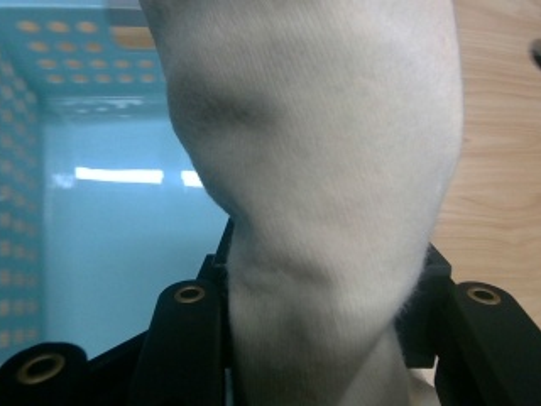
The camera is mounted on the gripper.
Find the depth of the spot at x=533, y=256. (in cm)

Approx. 33.0 cm.

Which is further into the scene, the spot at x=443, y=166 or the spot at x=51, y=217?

The spot at x=51, y=217.

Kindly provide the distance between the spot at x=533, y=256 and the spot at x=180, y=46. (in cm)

Approx. 38.0 cm.

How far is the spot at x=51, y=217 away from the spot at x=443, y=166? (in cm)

Approx. 26.3 cm.

